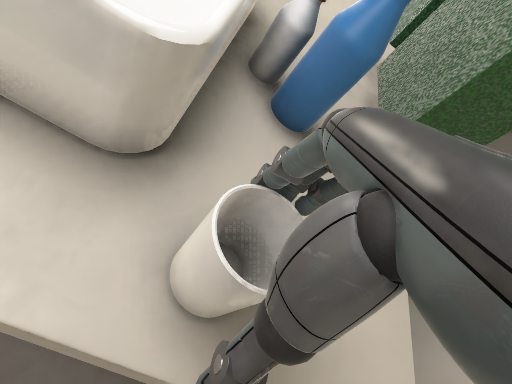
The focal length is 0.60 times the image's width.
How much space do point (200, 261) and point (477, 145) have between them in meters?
0.153

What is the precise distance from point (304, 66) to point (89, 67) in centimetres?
24.4

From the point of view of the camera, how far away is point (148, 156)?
293 millimetres

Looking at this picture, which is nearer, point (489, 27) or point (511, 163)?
point (511, 163)

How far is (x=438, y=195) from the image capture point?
2.78 inches

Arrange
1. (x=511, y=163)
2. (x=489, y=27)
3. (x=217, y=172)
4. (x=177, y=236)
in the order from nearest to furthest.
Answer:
1. (x=511, y=163)
2. (x=177, y=236)
3. (x=217, y=172)
4. (x=489, y=27)

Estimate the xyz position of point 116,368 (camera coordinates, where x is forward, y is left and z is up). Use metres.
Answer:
(0.220, 0.098, -0.124)

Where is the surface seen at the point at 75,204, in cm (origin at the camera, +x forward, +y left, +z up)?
(23.9, 13.8, -1.0)

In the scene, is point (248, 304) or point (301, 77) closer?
point (248, 304)

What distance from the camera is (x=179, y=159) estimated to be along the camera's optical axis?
30.9 cm

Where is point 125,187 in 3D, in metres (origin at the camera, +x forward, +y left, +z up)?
(0.266, 0.111, 0.004)

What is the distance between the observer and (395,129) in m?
0.099

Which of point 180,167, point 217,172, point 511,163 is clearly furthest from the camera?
point 217,172

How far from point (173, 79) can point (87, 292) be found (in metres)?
0.159

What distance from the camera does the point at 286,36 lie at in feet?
1.281

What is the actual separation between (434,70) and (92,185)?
42.3 centimetres

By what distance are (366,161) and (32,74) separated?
24.1 centimetres

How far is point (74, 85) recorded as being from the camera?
0.723 feet

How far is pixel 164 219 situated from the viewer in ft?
0.888

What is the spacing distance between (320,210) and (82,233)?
0.663 ft

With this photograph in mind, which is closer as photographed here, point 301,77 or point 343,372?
point 343,372

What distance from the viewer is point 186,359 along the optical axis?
0.745ft

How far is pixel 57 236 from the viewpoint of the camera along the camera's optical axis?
0.730 ft
